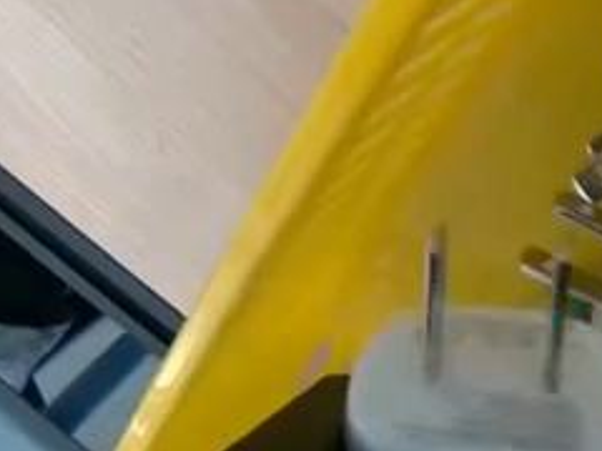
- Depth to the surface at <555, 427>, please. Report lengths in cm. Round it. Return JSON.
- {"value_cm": 8}
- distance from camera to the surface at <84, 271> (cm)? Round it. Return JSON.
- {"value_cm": 21}
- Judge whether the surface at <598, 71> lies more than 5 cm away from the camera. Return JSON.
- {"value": true}
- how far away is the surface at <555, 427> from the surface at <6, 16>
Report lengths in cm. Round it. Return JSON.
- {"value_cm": 14}
